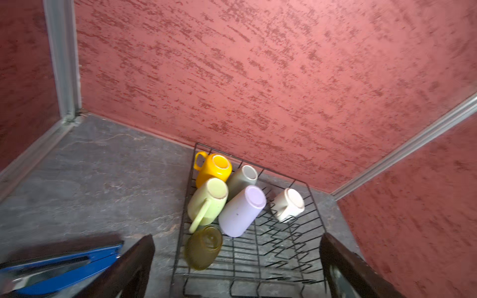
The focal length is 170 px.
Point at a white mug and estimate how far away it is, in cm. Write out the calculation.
Position in the image: (289, 206)
Edge pixels: (274, 213), (300, 195)
Apparent size = √((300 − 274)² + (213 − 195)²) = 32 px
Real size ≈ 10.8 cm
Depth = focal length × real size ÷ apparent size = 170 × 10.8 ÷ 32 = 57.4 cm
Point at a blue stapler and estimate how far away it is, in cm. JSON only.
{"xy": [68, 266], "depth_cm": 27.8}
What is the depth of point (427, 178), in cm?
65.8
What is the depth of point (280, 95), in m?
0.53
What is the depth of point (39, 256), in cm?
28.6
